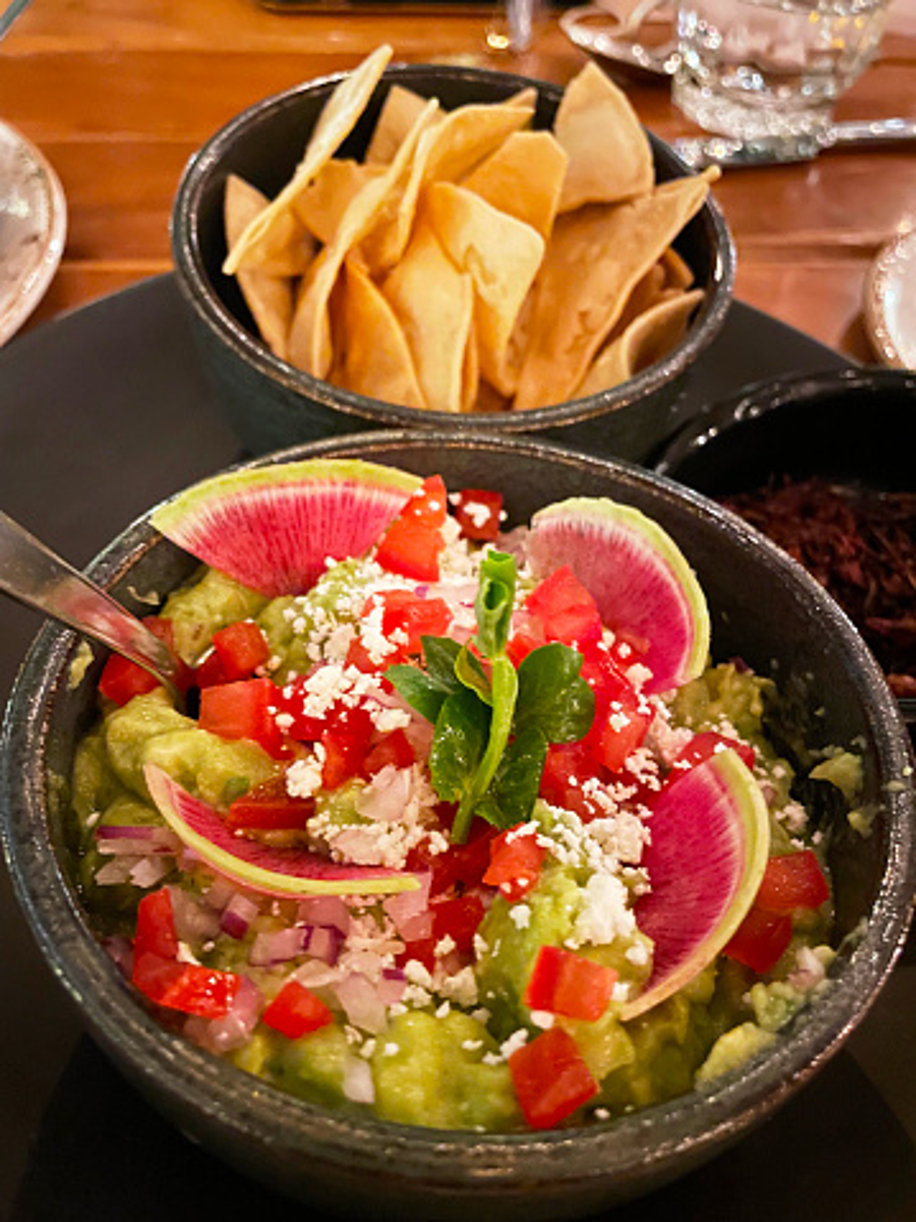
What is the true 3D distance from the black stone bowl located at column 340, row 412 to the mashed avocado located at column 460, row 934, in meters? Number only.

0.125

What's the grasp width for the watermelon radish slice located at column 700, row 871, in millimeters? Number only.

20

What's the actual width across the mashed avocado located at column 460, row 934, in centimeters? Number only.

12.6

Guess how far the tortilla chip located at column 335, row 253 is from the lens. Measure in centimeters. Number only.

43.2

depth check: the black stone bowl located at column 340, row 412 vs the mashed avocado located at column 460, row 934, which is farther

black stone bowl

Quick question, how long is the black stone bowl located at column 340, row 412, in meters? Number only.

0.121

